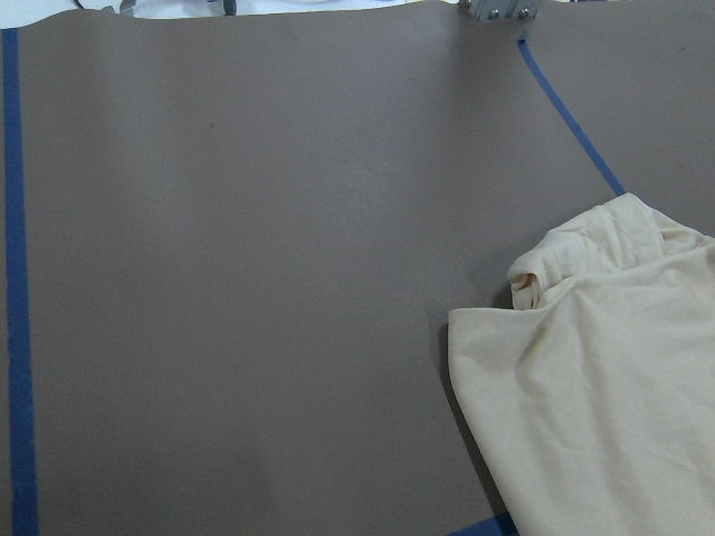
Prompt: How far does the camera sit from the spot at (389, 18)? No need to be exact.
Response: approximately 45 cm

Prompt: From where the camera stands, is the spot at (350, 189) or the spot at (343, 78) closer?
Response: the spot at (350, 189)

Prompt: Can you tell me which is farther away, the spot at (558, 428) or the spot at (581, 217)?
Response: the spot at (581, 217)

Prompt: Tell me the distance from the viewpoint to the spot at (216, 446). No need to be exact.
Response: approximately 25 cm

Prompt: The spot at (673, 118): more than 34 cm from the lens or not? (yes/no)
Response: yes

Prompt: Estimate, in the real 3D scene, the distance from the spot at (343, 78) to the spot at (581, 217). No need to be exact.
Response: approximately 20 cm

